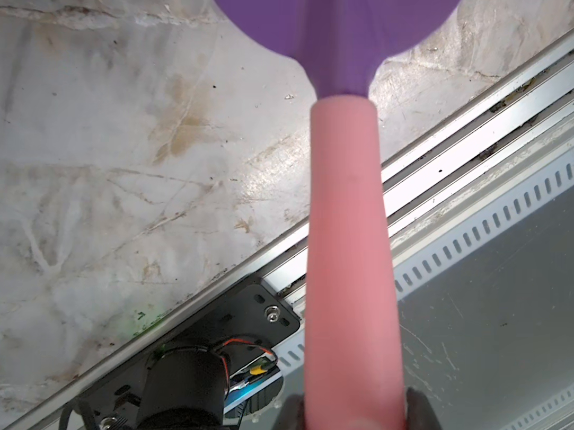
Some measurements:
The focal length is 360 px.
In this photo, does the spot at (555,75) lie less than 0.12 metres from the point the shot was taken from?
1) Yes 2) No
2)
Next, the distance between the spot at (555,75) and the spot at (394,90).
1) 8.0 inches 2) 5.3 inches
2)
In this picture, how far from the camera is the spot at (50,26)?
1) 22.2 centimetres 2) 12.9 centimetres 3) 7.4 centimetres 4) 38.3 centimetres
1)
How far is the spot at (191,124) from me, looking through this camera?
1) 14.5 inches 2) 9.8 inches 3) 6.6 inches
2)
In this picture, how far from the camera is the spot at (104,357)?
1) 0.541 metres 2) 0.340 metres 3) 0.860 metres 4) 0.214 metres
2)
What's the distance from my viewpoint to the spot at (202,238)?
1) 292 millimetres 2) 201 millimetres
1)
